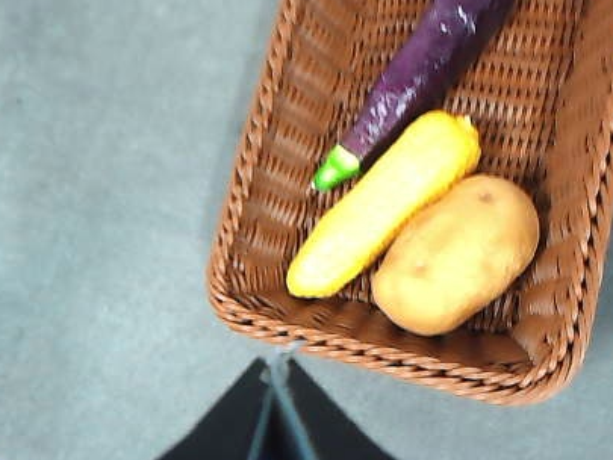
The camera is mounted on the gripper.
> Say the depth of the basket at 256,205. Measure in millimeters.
384 mm.
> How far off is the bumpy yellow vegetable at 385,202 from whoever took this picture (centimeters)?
36.3 cm.
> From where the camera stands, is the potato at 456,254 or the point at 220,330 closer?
The potato at 456,254.
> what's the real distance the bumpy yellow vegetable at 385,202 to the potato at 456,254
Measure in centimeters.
5.1 cm.
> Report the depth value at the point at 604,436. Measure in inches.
14.1 in.
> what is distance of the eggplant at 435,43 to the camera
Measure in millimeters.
380 mm.
